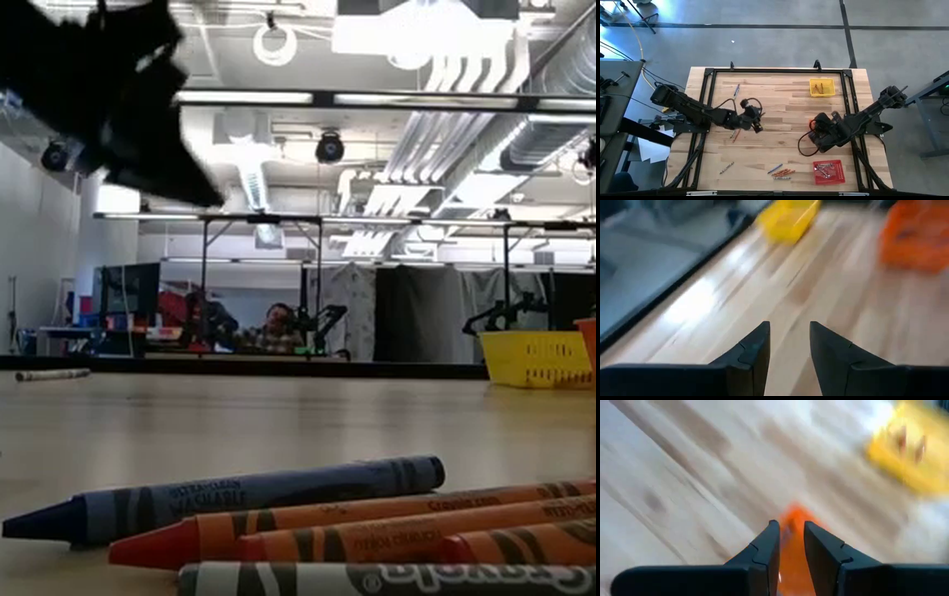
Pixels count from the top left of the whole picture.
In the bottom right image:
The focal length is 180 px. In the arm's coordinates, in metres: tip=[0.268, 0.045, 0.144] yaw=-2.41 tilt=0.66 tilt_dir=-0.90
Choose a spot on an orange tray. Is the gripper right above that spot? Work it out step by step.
Orange tray: pixel (792, 542)
Where the gripper would land: (780, 542)
Error right in the image ~ 0.018 m
Error up in the image ~ 0.000 m
Image right, in the arm's axes = (cos(yaw), sin(yaw)) = (cos(-2.41), sin(-2.41)) = (-0.744, -0.668)
Image up, in the arm's axes = (-sin(yaw), cos(yaw)) = (0.668, -0.744)
Move = error right * image right + error up * image up = 0.018 * (-0.744, -0.668) + 0.000 * (0.668, -0.744) = (-0.013, -0.012) m
New position = tip + move = (0.268, 0.045) + (-0.013, -0.012) = (0.255, 0.033) m
Distance to move = sqrt((-0.013)**2 + (-0.012)**2) = 0.018 m
Lined up (within 0.02 m)? 0.018 < 0.02, so yes
